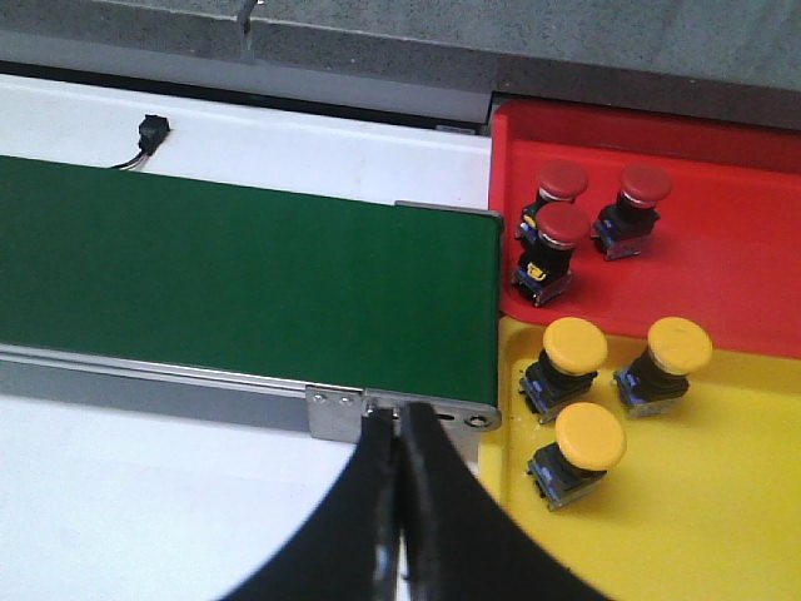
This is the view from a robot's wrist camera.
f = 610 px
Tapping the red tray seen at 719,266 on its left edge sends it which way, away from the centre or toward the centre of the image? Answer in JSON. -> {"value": "away from the centre"}
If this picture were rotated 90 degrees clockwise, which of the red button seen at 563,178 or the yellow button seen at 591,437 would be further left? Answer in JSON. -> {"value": "the yellow button"}
